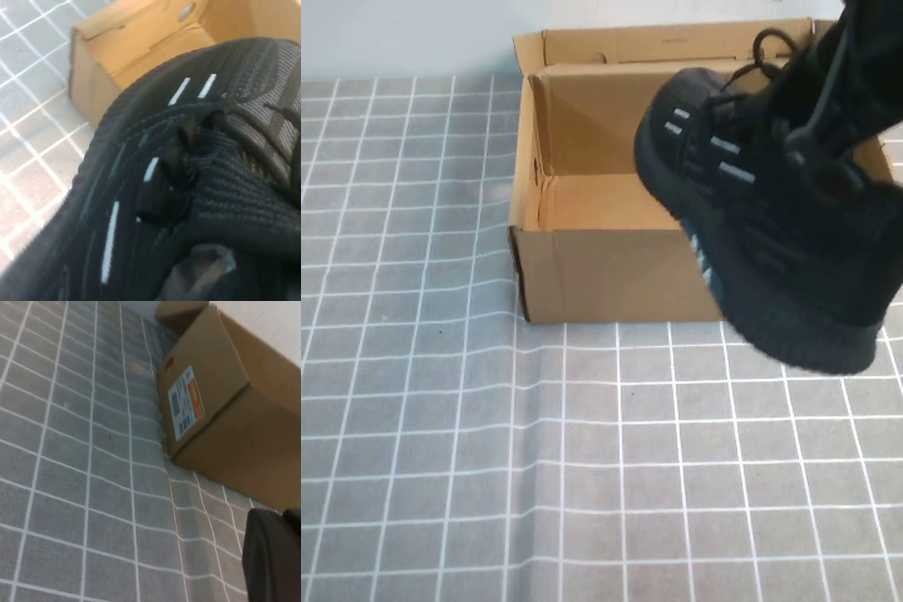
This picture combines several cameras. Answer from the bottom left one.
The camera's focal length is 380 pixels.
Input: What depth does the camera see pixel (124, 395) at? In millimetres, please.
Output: Approximately 474 millimetres.
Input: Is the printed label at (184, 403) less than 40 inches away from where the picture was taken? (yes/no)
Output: Yes.
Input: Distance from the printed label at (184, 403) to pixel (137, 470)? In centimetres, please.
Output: Approximately 11.7 centimetres.
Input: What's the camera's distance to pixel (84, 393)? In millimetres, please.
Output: Approximately 423 millimetres.
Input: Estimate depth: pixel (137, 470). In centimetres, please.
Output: Approximately 38.5 centimetres.
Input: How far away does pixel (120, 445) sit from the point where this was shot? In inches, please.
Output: Approximately 15.7 inches.
